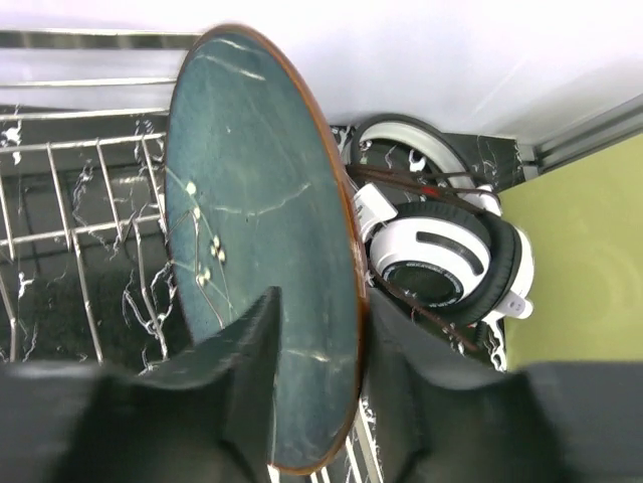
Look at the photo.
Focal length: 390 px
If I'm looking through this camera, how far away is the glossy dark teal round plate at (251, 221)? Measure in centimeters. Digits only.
17.7

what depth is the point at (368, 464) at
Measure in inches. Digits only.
12.9

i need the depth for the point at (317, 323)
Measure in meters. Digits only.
0.143

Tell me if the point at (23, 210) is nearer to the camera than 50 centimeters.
Yes.

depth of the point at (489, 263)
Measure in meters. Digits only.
0.310

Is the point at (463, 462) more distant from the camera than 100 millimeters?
No.

